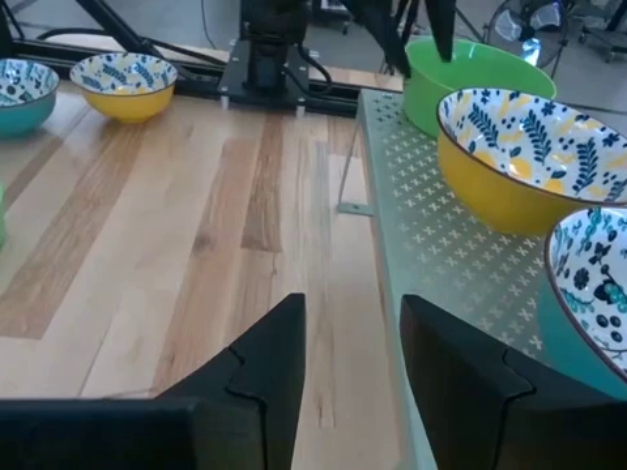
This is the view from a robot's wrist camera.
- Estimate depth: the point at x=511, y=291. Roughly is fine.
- About 22 centimetres from the camera.
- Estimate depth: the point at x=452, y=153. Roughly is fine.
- About 22 centimetres from the camera.
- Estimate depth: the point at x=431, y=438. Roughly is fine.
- About 9 centimetres from the camera.
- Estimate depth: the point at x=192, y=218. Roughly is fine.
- About 43 centimetres from the camera.
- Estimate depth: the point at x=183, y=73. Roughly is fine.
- About 60 centimetres from the camera.
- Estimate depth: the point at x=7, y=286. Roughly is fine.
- About 34 centimetres from the camera.
